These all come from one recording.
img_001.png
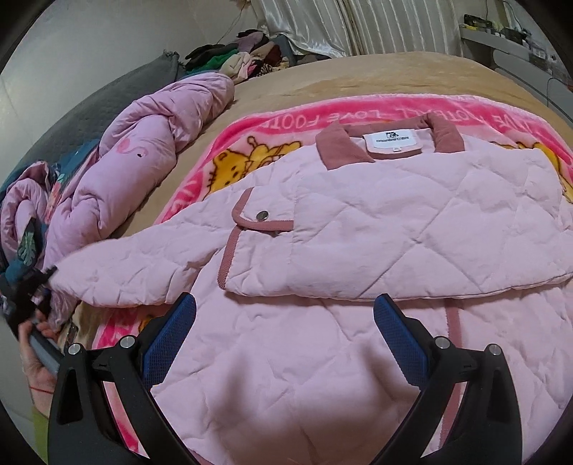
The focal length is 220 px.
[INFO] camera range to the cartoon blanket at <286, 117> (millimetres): 472
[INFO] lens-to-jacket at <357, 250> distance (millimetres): 171
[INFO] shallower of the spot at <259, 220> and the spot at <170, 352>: spot at <170, 352>
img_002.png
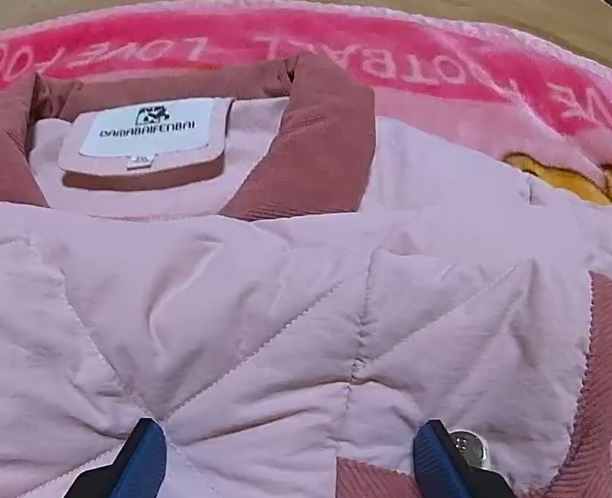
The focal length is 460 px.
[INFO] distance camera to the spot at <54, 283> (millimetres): 111
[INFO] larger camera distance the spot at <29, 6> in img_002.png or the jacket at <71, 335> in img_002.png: spot at <29, 6> in img_002.png
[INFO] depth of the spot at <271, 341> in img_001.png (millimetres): 176
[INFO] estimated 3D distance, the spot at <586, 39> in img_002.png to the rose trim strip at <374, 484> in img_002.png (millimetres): 671
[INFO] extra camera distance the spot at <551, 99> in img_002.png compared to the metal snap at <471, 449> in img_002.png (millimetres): 232
